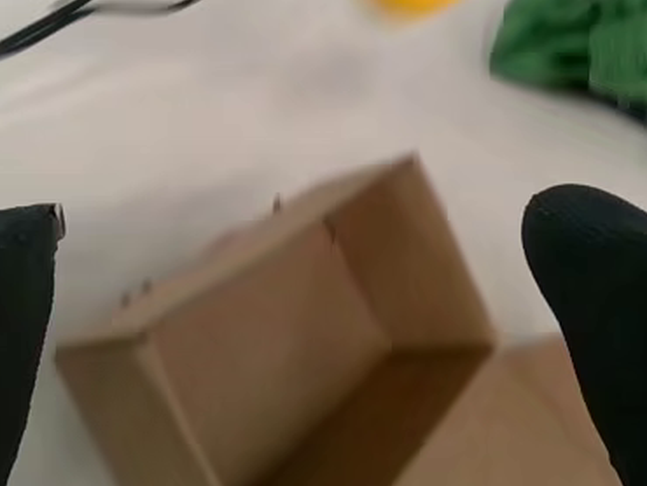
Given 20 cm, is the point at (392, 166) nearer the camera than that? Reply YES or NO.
NO.

